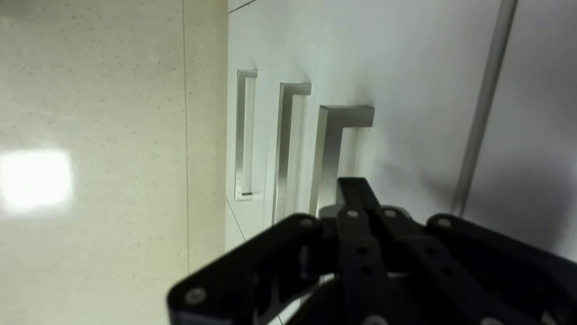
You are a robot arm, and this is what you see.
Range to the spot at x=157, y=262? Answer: In camera coordinates, the spot at x=157, y=262 has a depth of 93.9 centimetres.
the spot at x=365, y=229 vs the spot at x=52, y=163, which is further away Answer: Comparing how far the spot at x=365, y=229 and the spot at x=52, y=163 are from the camera, the farther is the spot at x=52, y=163.
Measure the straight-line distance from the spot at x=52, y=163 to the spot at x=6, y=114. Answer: The straight-line distance between the spot at x=52, y=163 and the spot at x=6, y=114 is 13.2 centimetres.
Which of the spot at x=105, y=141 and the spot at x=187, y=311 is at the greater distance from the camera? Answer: In this photo, of the spot at x=105, y=141 and the spot at x=187, y=311, the more distant one is the spot at x=105, y=141.
